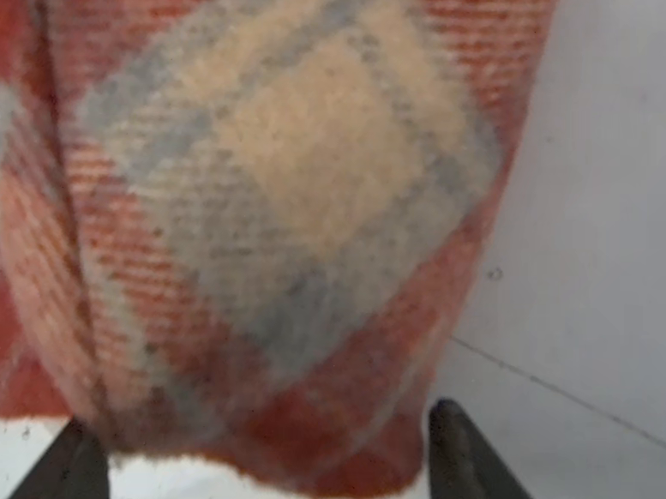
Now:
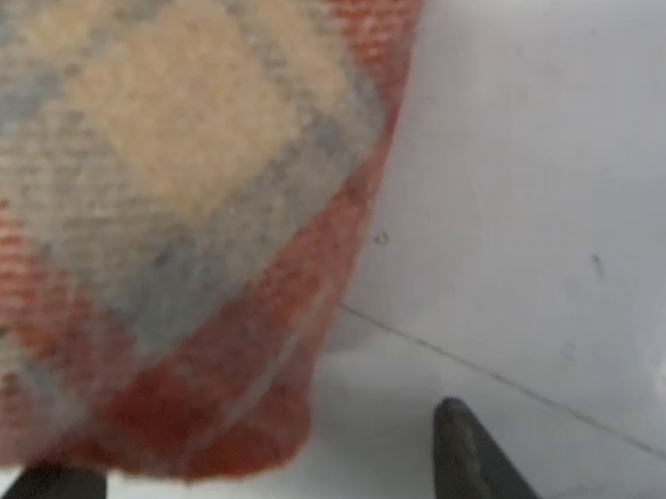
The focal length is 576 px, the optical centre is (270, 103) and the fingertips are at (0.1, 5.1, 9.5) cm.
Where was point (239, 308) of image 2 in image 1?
[364, 338]
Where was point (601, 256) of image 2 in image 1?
out of view
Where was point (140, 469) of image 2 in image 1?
[269, 482]
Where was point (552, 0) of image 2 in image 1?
out of view
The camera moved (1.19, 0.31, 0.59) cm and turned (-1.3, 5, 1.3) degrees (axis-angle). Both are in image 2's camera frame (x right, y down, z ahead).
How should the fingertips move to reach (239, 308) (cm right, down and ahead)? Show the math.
In image 1: (364, 338)
Lens distortion: small
With the camera's turn undone = (364, 338) rotated by (1.3, -5, -1.3) degrees = (317, 319)
Parallax in x = 317 − 239 = 78 px
Pixels from centre = 317 − 270 = 47 px
Depth = (focal length × move right − pixels from centre × move ahead) / parallax = (576 × 1.19 − 47 × 0.59) / 78 = (685.44 − 27.73) / 78 = 657.71 / 78 = 8.4 cm
Right of the camera ≈ -0.5 cm
Down from the camera ≈ 2.8 cm
Offset = (right, down, depth) − fingertips = (-0.5, 2.8, 8.4) − (0.1, 5.1, 9.5) = (-0.6, -2.3, -1.1) cm
Between the fingers? no
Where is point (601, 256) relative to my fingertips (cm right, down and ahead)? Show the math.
In image 1: out of view, so can't triangulate
Depth ≈ 8.6 cm
Right of the camera ≈ 5.0 cm
Down from the camera ≈ 2.1 cm
Offset = (right, down, depth) − fingertips = (5.0, 2.1, 8.6) − (0.1, 5.1, 9.5) = (4.9, -3.0, -0.9) cm
Between the fingers? no
